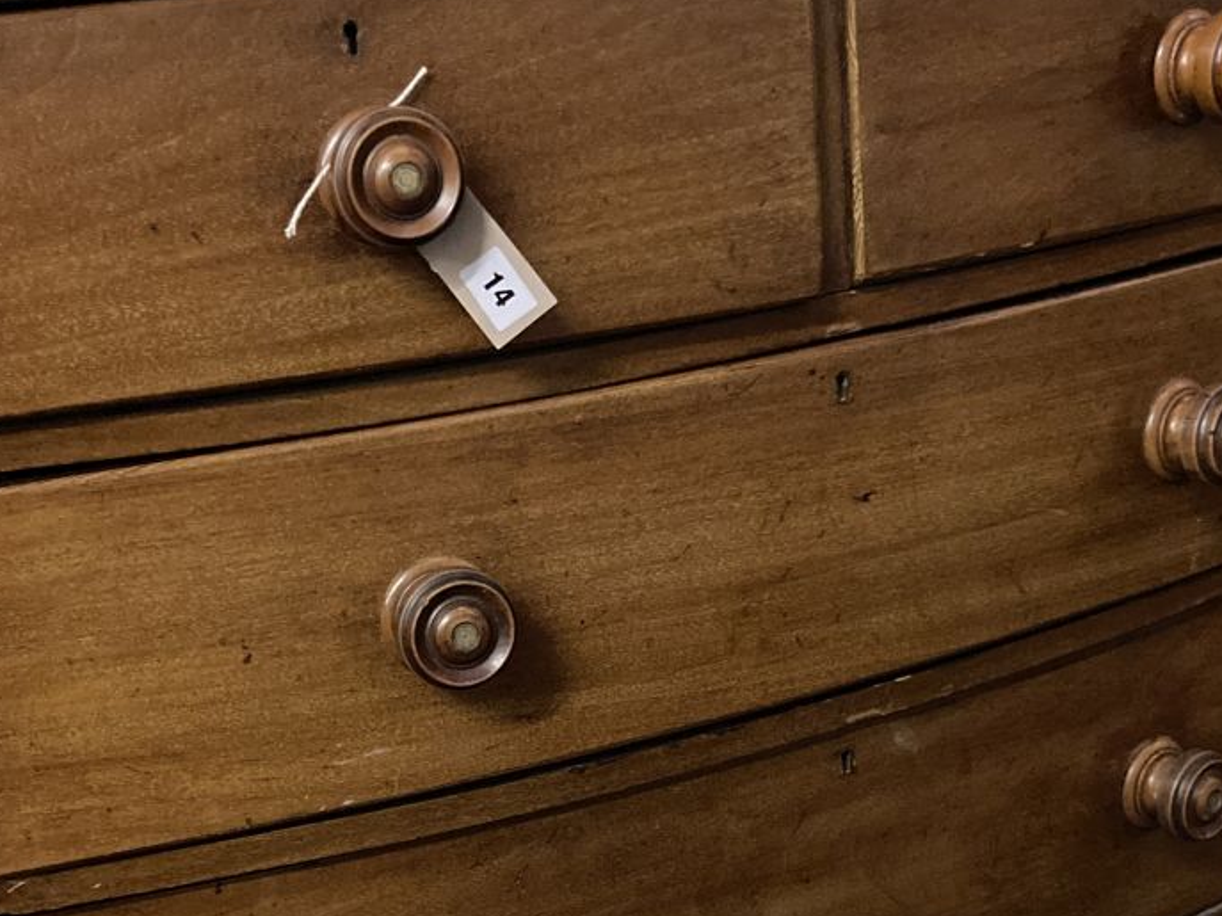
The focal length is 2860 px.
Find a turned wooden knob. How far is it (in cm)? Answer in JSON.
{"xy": [392, 175], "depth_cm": 112.2}
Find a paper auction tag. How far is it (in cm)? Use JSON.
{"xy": [486, 273], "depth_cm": 116.6}
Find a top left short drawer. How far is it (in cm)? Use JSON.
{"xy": [226, 128], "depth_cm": 111.9}
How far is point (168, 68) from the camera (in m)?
1.107
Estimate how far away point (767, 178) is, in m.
1.219
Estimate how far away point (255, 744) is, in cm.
120.1
